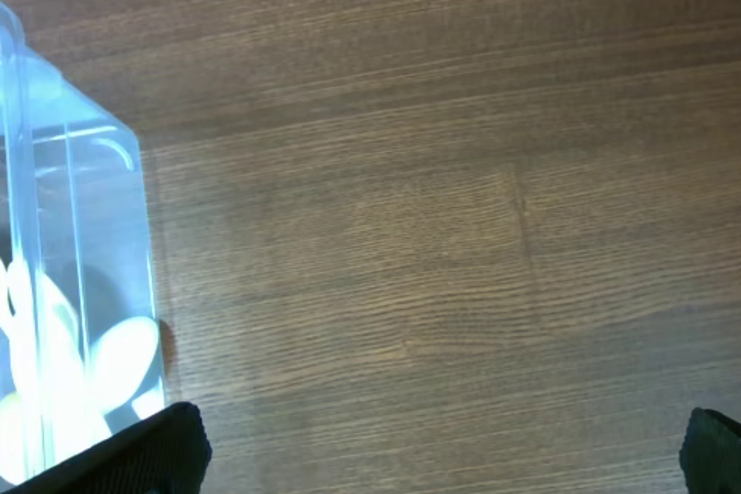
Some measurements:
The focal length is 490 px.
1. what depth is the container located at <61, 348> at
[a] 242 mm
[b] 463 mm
[a]
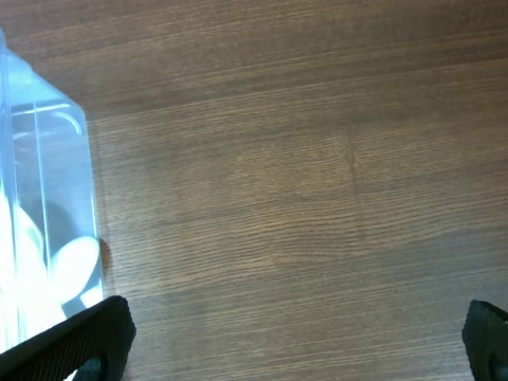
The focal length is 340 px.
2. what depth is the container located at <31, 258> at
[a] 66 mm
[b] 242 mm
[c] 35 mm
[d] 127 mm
[b]
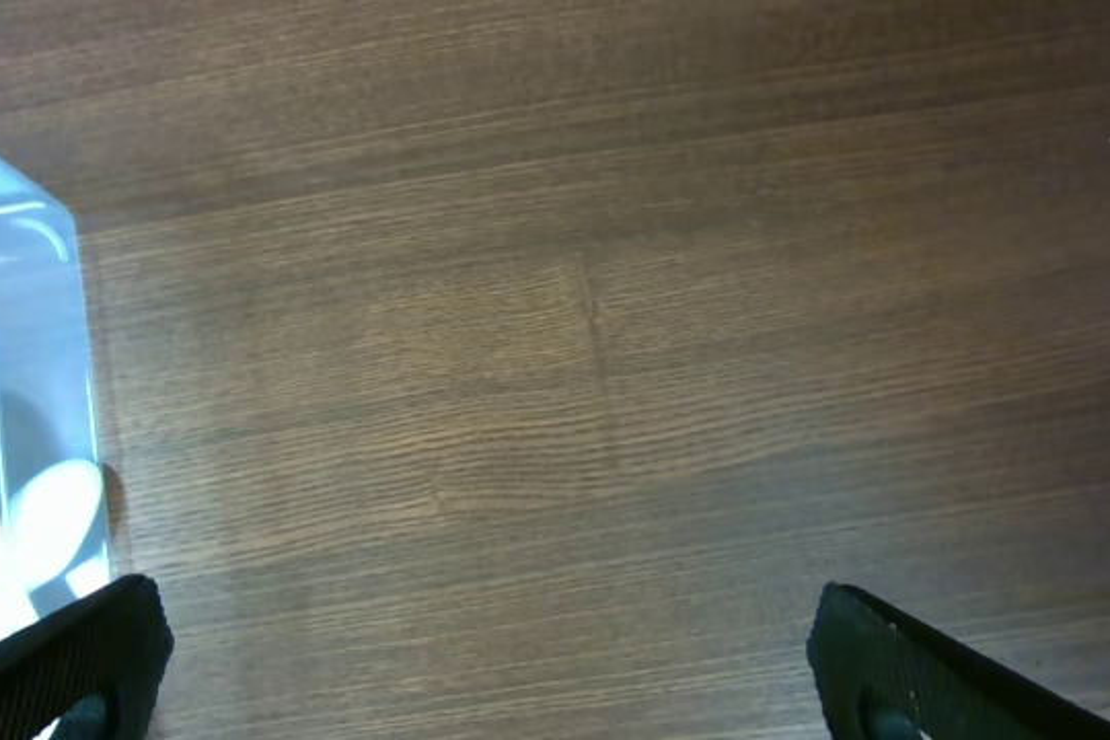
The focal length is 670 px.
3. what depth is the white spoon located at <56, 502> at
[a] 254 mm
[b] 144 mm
[a]
